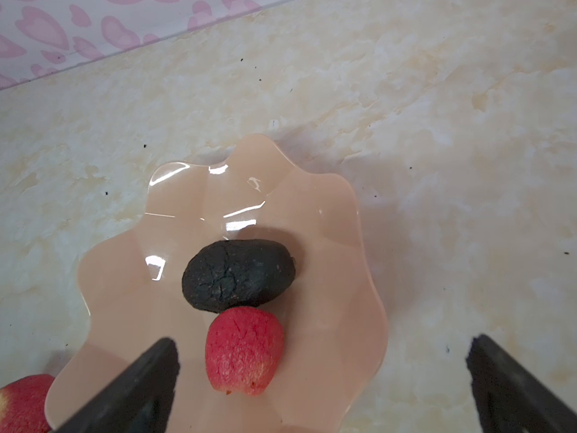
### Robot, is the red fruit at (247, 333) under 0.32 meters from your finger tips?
yes

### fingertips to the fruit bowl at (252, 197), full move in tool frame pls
left: 0.061 meters, down: 0.054 meters, forward: 0.189 meters

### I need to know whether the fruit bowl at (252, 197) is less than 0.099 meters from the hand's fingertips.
no

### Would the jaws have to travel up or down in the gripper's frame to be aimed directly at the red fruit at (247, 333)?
down

